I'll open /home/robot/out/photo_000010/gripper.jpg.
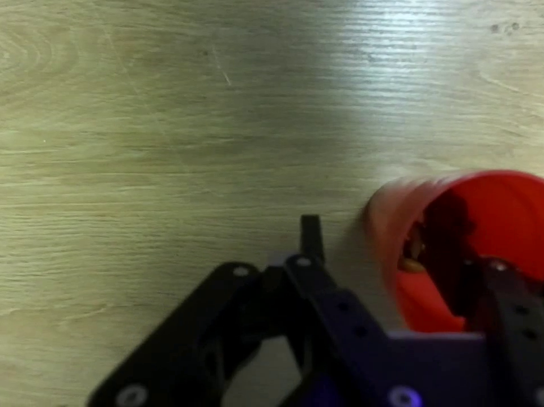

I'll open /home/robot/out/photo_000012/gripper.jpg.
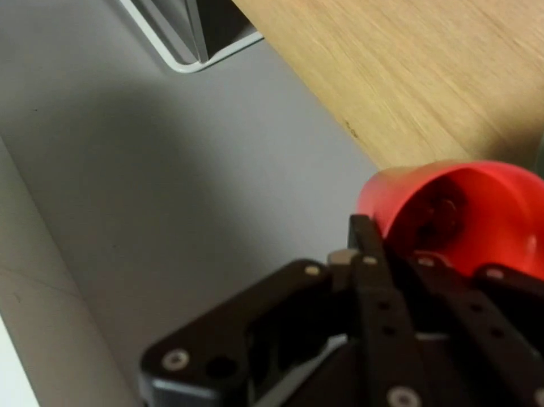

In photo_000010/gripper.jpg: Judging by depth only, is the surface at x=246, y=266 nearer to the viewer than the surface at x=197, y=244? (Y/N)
Y

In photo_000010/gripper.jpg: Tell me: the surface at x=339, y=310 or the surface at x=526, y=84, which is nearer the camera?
The surface at x=339, y=310, it seems.

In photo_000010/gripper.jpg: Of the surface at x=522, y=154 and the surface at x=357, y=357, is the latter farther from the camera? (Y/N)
N

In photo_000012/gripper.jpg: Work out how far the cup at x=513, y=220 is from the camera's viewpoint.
Estimated at 18.3 centimetres.

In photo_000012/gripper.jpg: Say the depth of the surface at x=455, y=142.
Roughly 36.8 centimetres from the viewpoint.

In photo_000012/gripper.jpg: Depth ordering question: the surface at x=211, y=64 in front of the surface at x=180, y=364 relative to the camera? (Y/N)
N

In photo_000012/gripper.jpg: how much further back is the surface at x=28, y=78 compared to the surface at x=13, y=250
by 40.6 centimetres

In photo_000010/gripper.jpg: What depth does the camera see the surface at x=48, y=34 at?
Its depth is about 24.6 centimetres.

